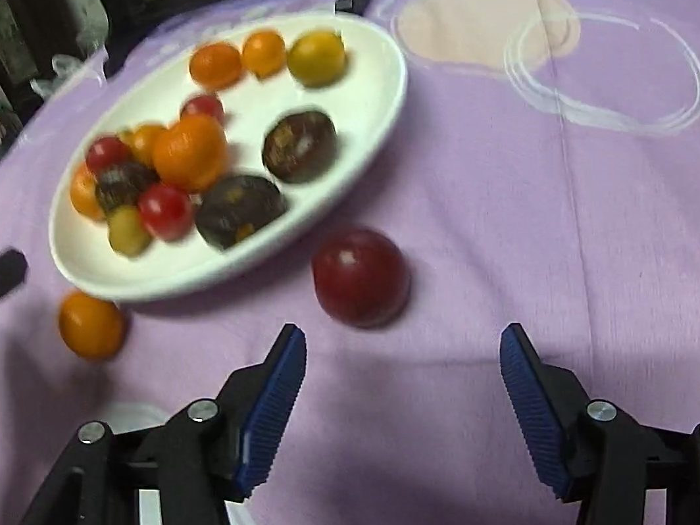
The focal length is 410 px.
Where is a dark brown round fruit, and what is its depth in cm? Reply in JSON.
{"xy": [239, 206], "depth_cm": 16.8}
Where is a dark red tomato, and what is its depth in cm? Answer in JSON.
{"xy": [360, 272], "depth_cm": 14.3}
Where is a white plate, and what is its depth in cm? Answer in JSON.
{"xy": [363, 105], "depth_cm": 23.5}
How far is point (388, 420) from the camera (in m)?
0.138
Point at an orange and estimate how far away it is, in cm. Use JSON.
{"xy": [191, 152], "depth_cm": 19.4}
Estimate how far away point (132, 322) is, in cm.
17.7
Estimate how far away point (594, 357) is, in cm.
13.8
